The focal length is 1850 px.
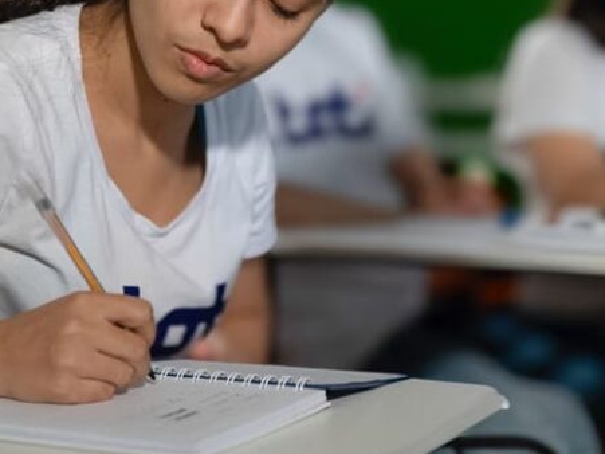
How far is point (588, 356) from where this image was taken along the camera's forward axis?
285 cm

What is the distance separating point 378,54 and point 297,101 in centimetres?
34

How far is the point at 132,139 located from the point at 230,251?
0.16 m

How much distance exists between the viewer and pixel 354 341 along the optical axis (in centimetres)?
286

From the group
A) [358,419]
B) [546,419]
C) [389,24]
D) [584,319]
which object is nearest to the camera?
[358,419]

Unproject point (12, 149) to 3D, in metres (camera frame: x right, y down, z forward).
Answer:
(-0.26, -0.07, 1.64)

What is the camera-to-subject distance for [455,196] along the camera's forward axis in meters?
3.35

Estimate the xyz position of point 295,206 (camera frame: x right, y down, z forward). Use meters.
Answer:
(-0.01, -0.03, 2.89)

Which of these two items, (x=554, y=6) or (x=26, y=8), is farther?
(x=554, y=6)

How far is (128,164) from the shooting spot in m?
1.78

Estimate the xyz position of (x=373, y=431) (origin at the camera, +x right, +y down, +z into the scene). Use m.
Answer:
(0.05, 0.15, 1.40)

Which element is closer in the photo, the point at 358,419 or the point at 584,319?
the point at 358,419

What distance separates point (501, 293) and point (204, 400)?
1655 mm

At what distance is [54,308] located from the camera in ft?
4.76

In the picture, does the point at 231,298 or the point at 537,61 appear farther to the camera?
the point at 537,61

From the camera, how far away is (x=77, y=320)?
56.3 inches

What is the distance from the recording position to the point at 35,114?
5.46ft

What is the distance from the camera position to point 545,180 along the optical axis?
3.14 meters

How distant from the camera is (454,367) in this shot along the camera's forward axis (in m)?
2.27

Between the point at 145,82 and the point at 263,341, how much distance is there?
1.40ft

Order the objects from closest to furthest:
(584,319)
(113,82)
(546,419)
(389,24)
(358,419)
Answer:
(358,419) → (113,82) → (546,419) → (584,319) → (389,24)

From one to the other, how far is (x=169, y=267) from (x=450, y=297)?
1270mm

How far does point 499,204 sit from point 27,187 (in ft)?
6.32
